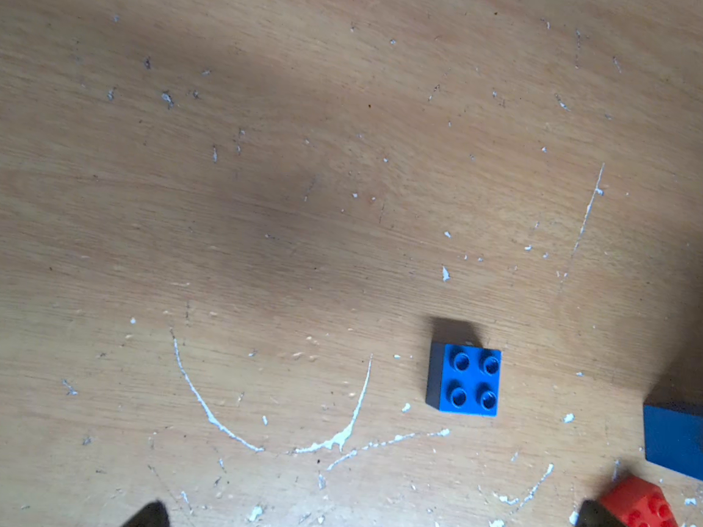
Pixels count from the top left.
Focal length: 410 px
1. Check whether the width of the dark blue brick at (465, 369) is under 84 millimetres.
Yes
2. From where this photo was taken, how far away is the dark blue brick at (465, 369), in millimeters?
Approx. 209 millimetres
